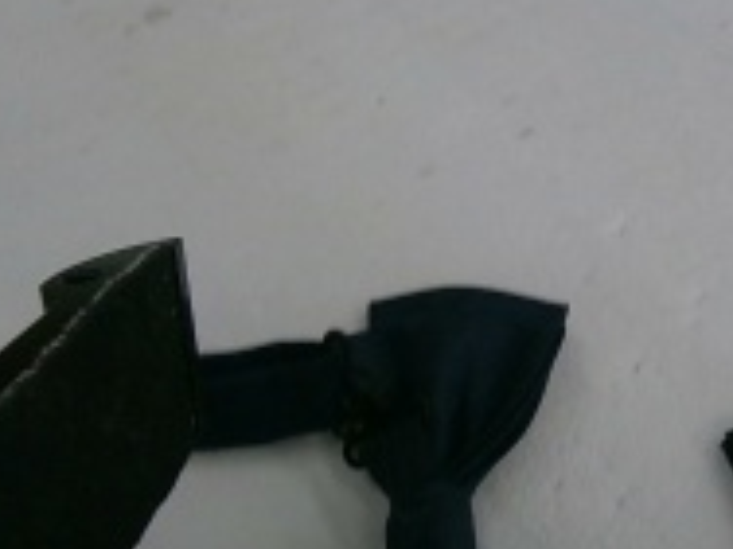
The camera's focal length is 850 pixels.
**Depth comparison between point (684, 348) and point (598, 95): which is farther?
(A) point (684, 348)
(B) point (598, 95)**
B

**Quick one: point (33, 36) nearer the lens than point (294, 266)?
(A) No
(B) Yes**
A

**distance camera point (423, 114)
(A) 25.0 centimeters
(B) 107.0 centimeters
(C) 221.5 centimeters
(D) 51.7 centimeters**
A

**So how far is point (684, 348) from point (294, 266)?
(A) 6.1 centimeters
(B) 9.9 centimeters**
B

